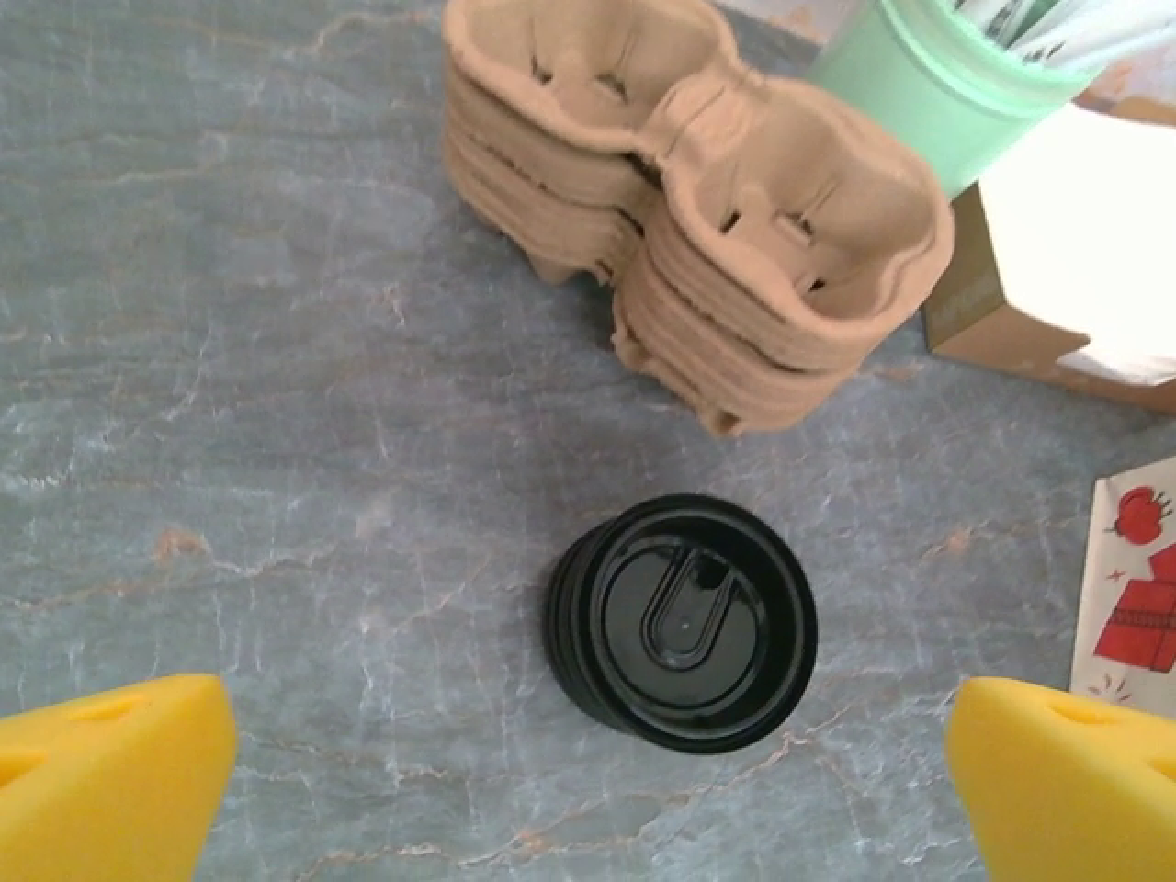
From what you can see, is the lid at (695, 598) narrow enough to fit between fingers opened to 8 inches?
yes
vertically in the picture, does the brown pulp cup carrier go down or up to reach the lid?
down
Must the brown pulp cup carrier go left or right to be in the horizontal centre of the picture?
left
